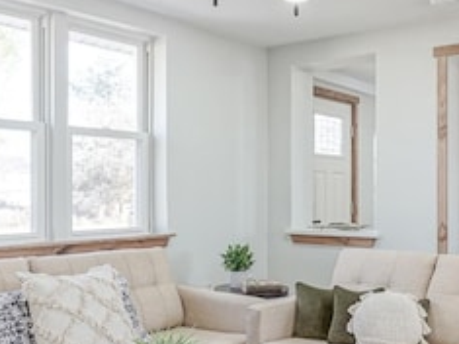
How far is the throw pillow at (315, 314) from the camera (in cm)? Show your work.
Edges: (312, 284), (312, 339)
Actual size ≈ 29.9 cm
Size in the image = 339 − 284 = 55 px
Focal length ≈ 620 px
Distance = focal length × actual size / size in the image = 620 × 29.9 / 55 = 337.1 cm
